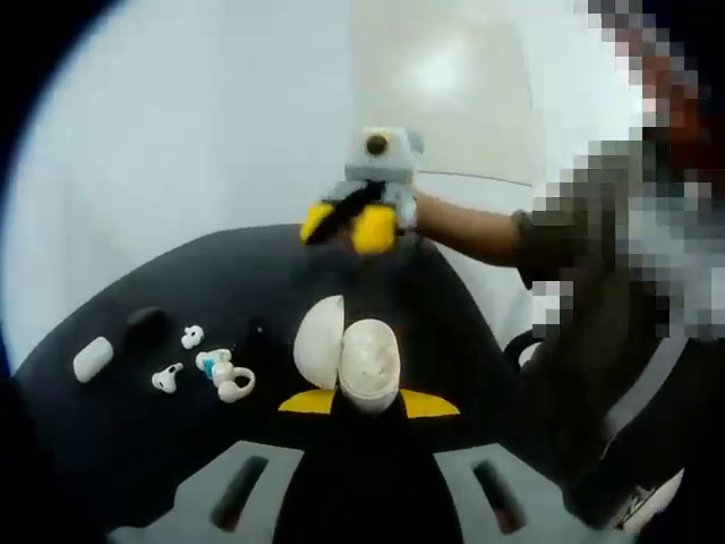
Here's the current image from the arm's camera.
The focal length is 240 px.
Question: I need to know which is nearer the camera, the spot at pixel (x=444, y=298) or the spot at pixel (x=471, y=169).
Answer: the spot at pixel (x=444, y=298)

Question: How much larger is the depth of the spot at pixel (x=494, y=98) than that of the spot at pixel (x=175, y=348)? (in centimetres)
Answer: 38.3 cm

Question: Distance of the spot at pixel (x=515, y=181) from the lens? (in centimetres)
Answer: 65.0 cm

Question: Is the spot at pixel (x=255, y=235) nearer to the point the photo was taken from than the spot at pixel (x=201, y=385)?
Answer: nope

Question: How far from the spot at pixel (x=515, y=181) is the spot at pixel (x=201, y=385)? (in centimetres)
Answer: 89.8 cm

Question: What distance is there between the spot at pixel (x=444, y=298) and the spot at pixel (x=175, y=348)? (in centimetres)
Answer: 26.0 cm

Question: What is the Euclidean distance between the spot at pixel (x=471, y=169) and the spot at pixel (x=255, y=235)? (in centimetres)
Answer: 66.6 cm

